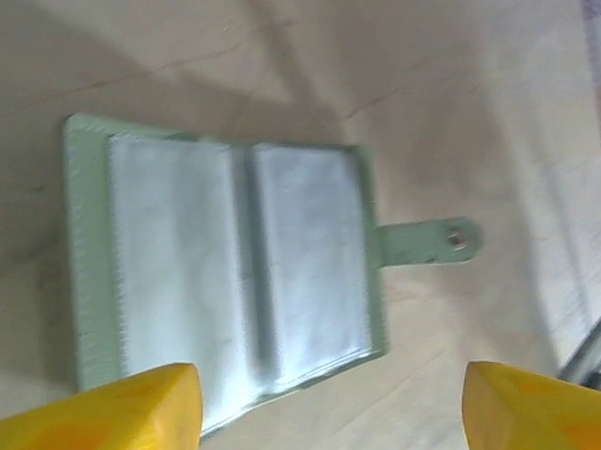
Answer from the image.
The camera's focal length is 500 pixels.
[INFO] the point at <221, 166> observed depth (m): 0.18
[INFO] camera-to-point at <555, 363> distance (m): 0.42
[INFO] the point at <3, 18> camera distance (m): 0.15
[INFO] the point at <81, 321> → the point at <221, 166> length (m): 0.07
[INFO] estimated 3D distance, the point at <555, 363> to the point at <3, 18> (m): 0.45
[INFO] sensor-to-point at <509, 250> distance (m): 0.37
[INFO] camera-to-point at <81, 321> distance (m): 0.14
